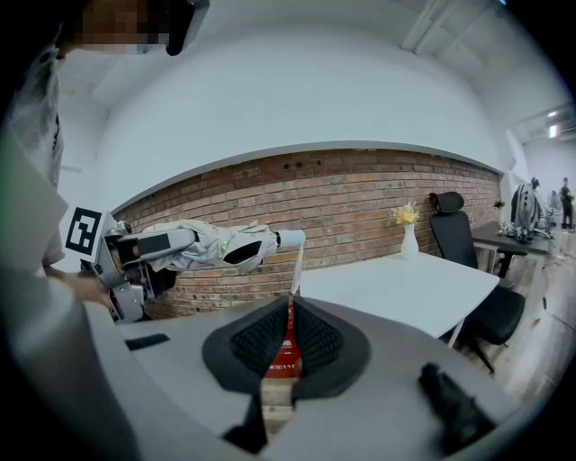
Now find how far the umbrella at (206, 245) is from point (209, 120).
About 35.2 inches.
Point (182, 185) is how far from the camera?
About 31.2 inches.
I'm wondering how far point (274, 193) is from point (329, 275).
About 21.6 inches.
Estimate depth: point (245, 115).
About 23.9 inches.
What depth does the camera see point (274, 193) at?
About 30.4 inches.
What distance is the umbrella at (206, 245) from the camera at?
About 6.4 inches.
